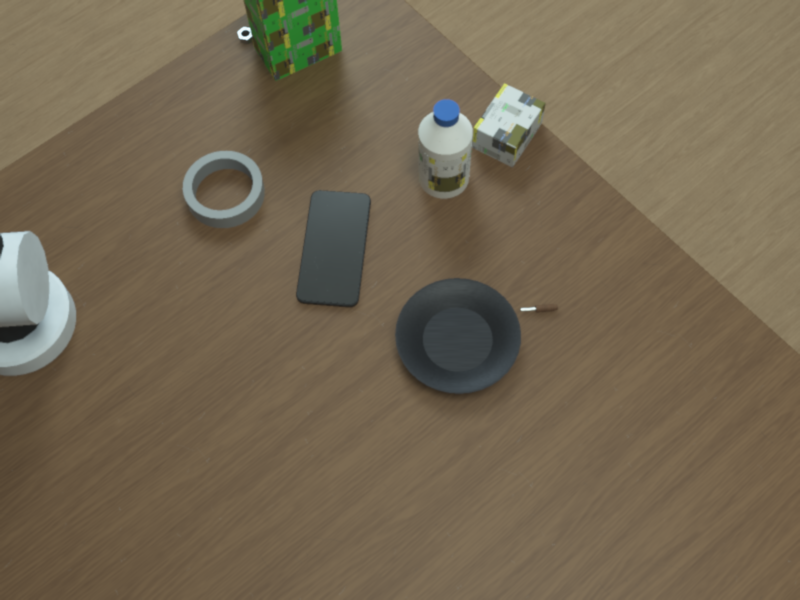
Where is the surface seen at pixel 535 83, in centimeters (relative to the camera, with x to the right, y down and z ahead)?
(32.4, -51.8, 242.1)

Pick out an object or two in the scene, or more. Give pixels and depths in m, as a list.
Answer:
- plate (458, 335): 1.185 m

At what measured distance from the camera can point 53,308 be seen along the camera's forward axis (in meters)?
1.175

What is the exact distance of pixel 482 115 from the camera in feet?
4.170

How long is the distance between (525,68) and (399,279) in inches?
53.71

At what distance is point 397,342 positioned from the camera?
1167mm

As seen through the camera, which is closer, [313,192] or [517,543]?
[517,543]

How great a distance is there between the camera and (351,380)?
1.167m

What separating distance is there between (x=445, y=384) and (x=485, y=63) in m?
1.472

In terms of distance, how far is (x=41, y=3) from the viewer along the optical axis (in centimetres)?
255.7

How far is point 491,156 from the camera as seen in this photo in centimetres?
129.4

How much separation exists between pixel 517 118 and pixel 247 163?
1.126 ft

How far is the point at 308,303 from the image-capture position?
1.207 m

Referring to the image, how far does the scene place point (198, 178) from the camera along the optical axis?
1.277 metres

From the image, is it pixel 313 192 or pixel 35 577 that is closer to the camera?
pixel 35 577

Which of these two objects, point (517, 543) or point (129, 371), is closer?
point (517, 543)

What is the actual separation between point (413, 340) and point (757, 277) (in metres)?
1.266

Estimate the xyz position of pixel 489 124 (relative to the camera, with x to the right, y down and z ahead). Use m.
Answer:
(0.112, -0.219, 1.264)
